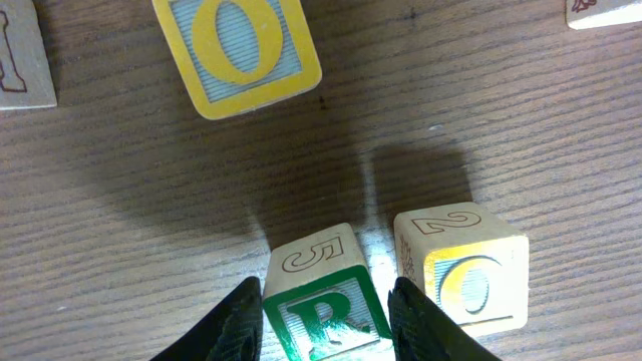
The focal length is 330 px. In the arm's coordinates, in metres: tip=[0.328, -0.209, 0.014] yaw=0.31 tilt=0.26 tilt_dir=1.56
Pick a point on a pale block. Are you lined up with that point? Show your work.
Pale block: pixel (324, 311)
Going straight down, the gripper lands at: (320, 296)
Error right in the image: about 0.001 m
Error up in the image: about -0.001 m
Image right, in the arm's axes = (cos(yaw), sin(yaw)) = (cos(0.31), sin(0.31)) = (0.952, 0.305)
Image up, in the arm's axes = (-sin(yaw), cos(yaw)) = (-0.305, 0.952)
Move = error right * image right + error up * image up = 0.001 * (0.952, 0.305) + (-0.001) * (-0.305, 0.952) = (0.001, -0.001) m
Goal = tip + move = (0.328, -0.209) + (0.001, -0.001) = (0.329, -0.210) m
Length of the move = sqrt(0.001^2 + (-0.001)^2) = 0.001 m
Lined up (within 0.02 m)? 0.001 < 0.02, so yes
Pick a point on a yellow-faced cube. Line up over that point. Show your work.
Yellow-faced cube: pixel (242, 45)
Going straight down, the gripper lands at: (320, 296)
Error right in the image: about -0.018 m
Error up in the image: about 0.067 m
Image right, in the arm's axes = (cos(yaw), sin(yaw)) = (cos(0.31), sin(0.31)) = (0.952, 0.305)
Image up, in the arm's axes = (-sin(yaw), cos(yaw)) = (-0.305, 0.952)
Move = error right * image right + error up * image up = -0.018 * (0.952, 0.305) + 0.067 * (-0.305, 0.952) = (-0.038, 0.058) m
Goal = tip + move = (0.328, -0.209) + (-0.038, 0.058) = (0.290, -0.151) m
Length of the move = sqrt((-0.038)^2 + 0.058^2) = 0.069 m
Lined up before the move (within 0.02 m)? 0.069 >= 0.02, so no
